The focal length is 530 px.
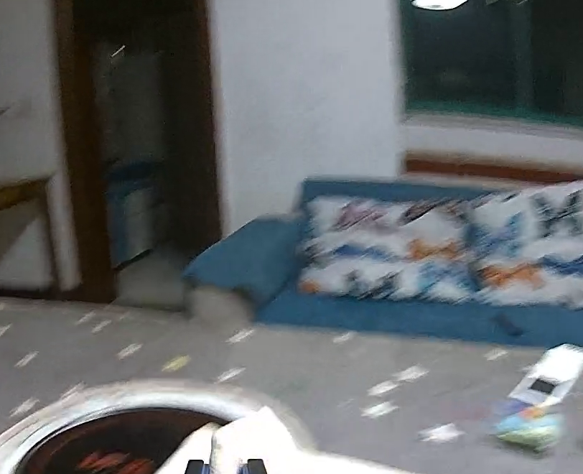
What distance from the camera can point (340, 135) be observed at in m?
2.27

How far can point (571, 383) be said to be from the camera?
0.53 meters

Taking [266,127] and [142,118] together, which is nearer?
[266,127]

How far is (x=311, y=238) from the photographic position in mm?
2060

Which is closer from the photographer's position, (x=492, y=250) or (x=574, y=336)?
(x=574, y=336)

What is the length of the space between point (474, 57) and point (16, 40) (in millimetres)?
2418

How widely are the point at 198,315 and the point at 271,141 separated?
1.00 metres

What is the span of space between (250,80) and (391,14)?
2.237 feet

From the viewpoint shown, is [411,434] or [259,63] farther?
[259,63]

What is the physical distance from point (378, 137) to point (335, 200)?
355mm

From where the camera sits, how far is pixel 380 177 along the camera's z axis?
2267mm

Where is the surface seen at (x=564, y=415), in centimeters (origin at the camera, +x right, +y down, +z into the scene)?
(29.0, 16.8, 48.3)

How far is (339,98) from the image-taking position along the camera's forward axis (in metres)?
2.23

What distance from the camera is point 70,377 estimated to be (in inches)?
22.70

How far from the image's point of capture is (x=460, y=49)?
2711 millimetres

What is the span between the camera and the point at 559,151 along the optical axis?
7.971 feet

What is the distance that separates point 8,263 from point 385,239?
2050 mm

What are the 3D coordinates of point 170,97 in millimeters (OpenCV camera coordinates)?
(-862, -1061, 3828)

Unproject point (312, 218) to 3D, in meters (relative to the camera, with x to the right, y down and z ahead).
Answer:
(0.084, -0.073, 2.123)

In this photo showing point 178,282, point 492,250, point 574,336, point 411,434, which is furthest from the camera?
point 178,282

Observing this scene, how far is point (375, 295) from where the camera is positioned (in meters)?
1.80

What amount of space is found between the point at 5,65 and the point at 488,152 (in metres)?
2.50

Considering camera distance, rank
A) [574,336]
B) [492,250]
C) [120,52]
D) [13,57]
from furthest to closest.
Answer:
[120,52] → [13,57] → [492,250] → [574,336]
